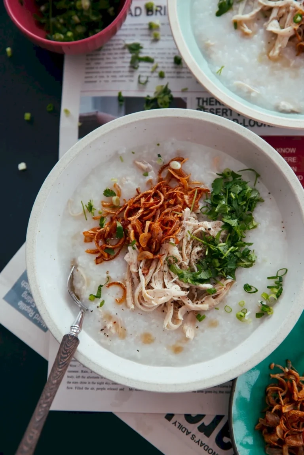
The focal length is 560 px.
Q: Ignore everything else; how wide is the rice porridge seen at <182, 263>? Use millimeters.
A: About 159 mm.
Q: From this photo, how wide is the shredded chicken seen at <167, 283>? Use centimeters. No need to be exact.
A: Maybe 7 cm.
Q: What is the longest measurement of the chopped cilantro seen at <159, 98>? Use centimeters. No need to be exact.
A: I make the chopped cilantro seen at <159, 98> about 3 cm.
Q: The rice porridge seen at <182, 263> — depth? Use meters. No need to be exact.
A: 0.40 m, roughly.
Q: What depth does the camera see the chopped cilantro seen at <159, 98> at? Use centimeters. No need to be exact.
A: It's roughly 46 cm from the lens.
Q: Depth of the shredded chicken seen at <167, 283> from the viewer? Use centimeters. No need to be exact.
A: About 39 cm.
